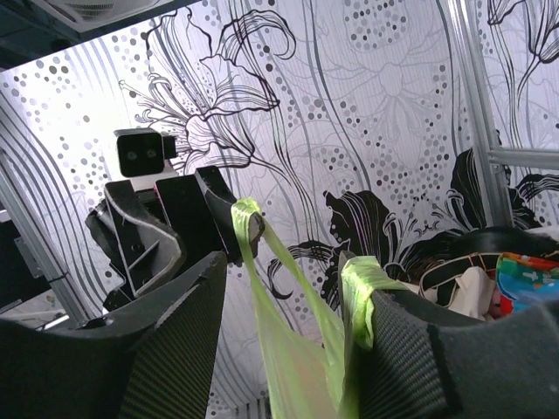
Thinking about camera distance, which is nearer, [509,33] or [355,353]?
[355,353]

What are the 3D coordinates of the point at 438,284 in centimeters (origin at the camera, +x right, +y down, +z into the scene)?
(36.4, 16.1, 77.7)

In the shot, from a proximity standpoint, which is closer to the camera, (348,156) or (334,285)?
(348,156)

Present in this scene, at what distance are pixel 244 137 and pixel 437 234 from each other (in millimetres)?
565

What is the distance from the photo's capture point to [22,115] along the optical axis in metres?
0.70

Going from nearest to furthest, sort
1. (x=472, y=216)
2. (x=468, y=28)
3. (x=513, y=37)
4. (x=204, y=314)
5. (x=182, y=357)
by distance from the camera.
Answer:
1. (x=182, y=357)
2. (x=204, y=314)
3. (x=513, y=37)
4. (x=468, y=28)
5. (x=472, y=216)

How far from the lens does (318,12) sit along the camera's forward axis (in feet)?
2.38

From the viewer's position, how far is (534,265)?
697 millimetres

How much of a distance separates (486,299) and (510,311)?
0.142ft

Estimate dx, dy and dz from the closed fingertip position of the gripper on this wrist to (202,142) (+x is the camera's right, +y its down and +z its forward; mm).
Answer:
(-176, -179, 611)

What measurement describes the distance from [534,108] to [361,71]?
0.36m

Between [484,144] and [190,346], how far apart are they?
93.5 cm

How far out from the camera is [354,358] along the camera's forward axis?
0.11 metres

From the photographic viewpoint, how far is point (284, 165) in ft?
2.62

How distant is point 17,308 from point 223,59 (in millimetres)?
841

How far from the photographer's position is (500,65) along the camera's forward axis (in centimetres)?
72.7

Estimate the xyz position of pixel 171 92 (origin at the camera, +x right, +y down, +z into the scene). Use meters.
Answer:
(-0.234, -0.263, 0.725)

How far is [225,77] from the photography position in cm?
73.4

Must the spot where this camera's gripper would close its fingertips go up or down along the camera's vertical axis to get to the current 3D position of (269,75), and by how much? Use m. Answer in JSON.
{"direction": "up", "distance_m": 0.324}

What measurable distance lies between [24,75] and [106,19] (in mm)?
200

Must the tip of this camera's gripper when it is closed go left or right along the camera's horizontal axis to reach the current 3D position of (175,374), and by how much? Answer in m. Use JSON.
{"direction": "left", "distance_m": 0.025}

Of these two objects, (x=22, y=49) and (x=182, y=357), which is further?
(x=22, y=49)

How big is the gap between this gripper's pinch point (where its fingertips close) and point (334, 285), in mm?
780

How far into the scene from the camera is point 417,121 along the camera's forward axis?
0.82m

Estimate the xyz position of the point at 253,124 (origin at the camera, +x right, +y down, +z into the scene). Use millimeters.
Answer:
(-61, -203, 766)

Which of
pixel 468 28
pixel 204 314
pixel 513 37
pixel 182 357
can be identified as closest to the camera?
pixel 182 357

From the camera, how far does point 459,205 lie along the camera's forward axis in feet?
2.93
